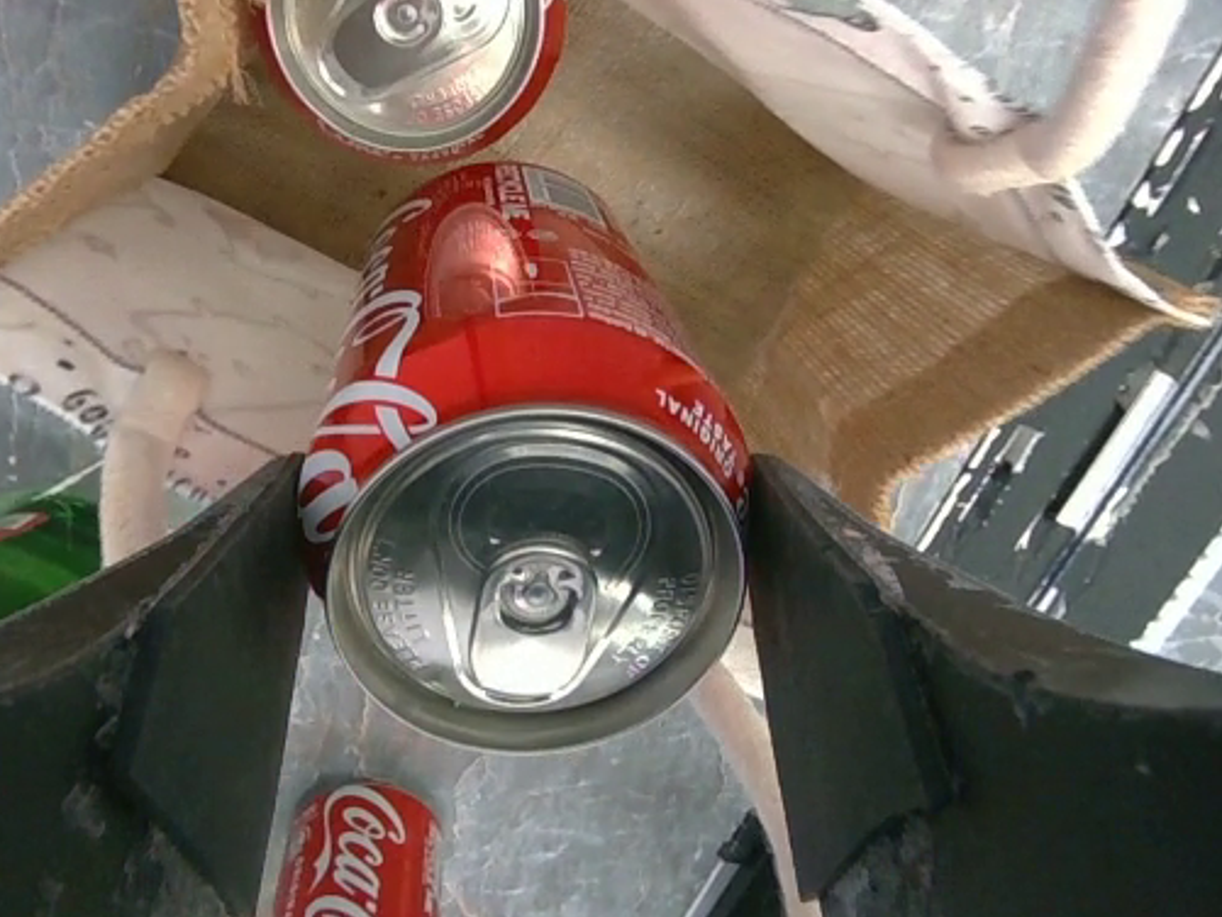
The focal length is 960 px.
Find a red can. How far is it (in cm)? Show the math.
Location: (359, 871)
Endpoints: (289, 856), (435, 856)
Size in pixels = 435 - 289 = 146 px
Real size ≈ 5.7 cm
Depth = focal length * real size / size in pixels = 960 * 5.7 / 146 = 37.5 cm
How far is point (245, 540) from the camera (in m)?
0.109
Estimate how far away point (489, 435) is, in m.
0.114
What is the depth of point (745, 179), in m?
0.316
